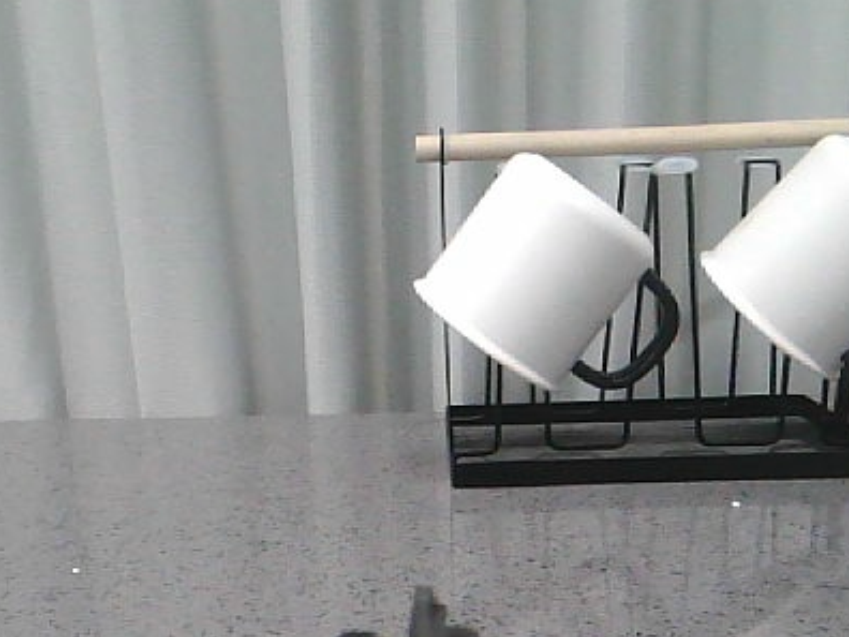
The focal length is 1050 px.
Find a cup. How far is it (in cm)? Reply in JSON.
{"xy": [543, 260], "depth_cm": 49.2}
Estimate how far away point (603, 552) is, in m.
0.465
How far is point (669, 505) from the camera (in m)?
0.518
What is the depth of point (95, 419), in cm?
73.9
